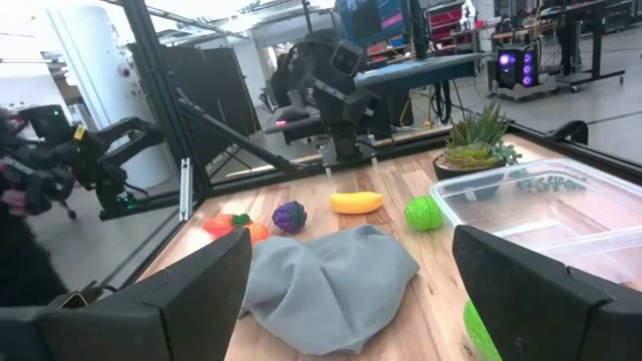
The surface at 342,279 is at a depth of 32 centimetres.
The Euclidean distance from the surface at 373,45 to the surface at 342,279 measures 107 centimetres.
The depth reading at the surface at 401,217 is 49 centimetres.
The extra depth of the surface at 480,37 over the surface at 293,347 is 448 centimetres.
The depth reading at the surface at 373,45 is 119 centimetres.
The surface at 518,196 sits 44 centimetres from the camera.
